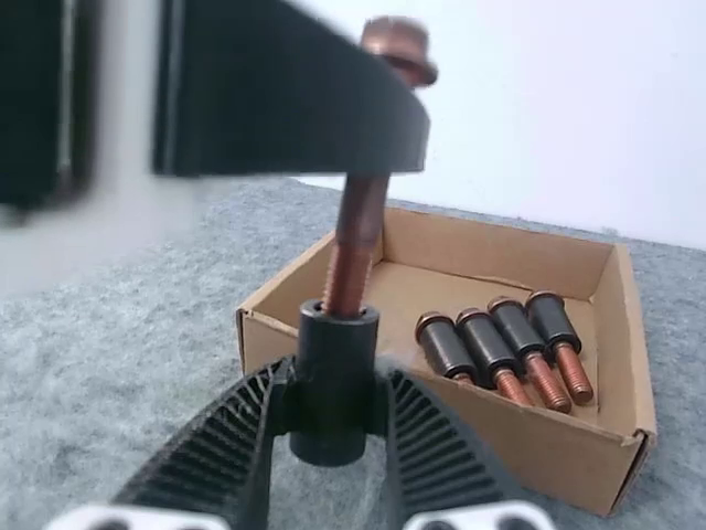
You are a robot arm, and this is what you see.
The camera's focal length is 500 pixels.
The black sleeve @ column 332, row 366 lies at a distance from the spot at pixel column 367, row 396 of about 1.4cm.
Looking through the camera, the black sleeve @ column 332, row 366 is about 11.5cm away.
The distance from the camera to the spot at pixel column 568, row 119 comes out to 49.0cm.
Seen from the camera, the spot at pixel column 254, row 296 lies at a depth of 26.4cm.
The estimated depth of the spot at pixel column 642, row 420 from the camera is 19.9cm.
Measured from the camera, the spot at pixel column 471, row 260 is 40.1cm away.
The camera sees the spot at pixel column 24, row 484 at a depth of 21.3cm.
